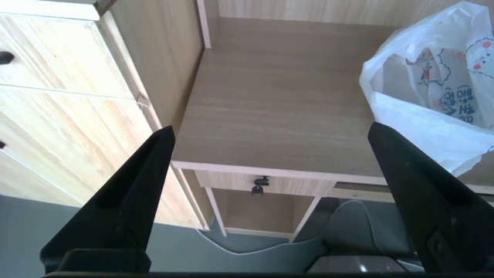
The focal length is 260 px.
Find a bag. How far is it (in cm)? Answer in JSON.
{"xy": [428, 74], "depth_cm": 56.6}
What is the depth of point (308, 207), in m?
0.715
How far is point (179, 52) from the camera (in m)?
0.517
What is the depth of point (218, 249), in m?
1.055
